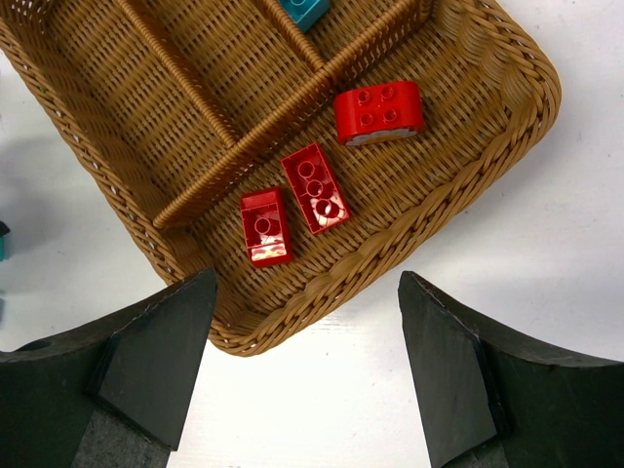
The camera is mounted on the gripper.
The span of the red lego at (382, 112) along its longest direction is 2.4 inches.
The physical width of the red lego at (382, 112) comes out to 1.6 inches.
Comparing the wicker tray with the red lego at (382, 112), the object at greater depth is the wicker tray.
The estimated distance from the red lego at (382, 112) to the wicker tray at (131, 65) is 9.5 inches.
